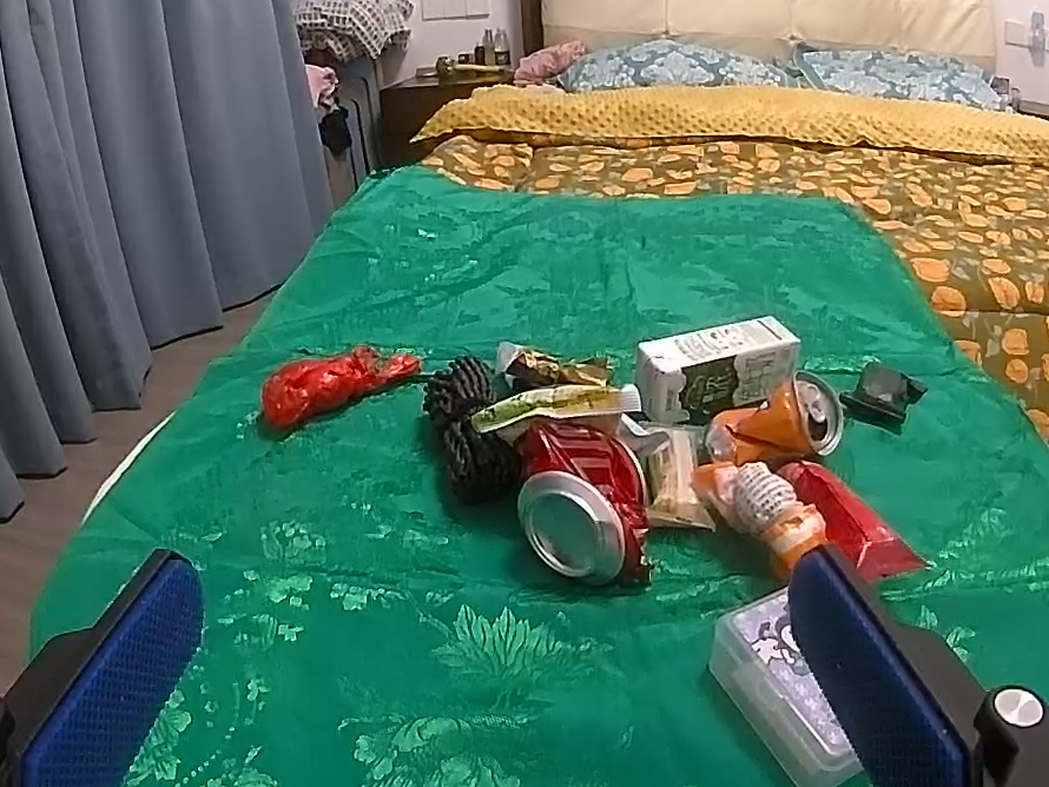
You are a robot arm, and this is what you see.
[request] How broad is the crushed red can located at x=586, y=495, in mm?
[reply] 66 millimeters
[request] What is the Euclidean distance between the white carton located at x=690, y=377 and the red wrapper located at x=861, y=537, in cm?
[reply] 18 centimeters
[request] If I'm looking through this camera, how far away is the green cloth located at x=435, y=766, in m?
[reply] 0.27 meters
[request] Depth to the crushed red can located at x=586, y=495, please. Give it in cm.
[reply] 34 centimeters
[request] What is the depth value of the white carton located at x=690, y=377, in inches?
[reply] 19 inches
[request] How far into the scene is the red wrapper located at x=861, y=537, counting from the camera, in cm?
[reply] 31 centimeters
